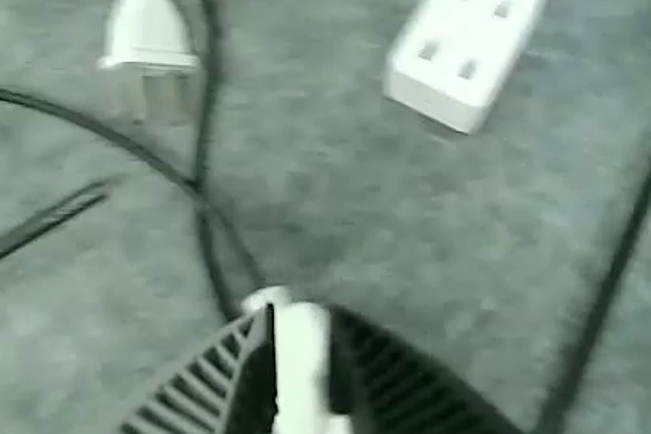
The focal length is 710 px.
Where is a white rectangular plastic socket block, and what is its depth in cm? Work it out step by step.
Pixel: (458, 46)
Opposite edges: (420, 5), (516, 58)
Size in pixels = sqrt((516 - 420)^2 + (58 - 5)^2) = 110 px
True size ≈ 3.0 cm
Distance = focal length * true size / size in pixels = 710 * 3.0 / 110 = 19.4 cm
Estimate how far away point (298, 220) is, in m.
0.199
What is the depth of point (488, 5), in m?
0.199
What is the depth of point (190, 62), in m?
0.209
